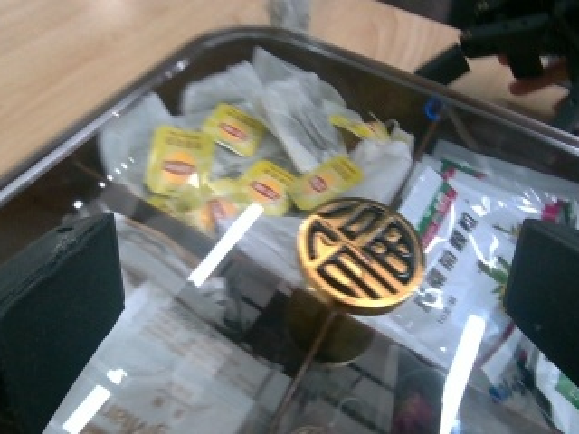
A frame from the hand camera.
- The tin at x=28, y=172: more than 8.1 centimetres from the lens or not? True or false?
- True.
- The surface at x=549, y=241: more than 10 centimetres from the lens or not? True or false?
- False.
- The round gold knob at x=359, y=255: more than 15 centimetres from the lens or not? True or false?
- False.
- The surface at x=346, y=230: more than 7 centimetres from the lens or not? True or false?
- True.
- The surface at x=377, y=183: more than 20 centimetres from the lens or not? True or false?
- False.
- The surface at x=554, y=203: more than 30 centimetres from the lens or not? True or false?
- False.
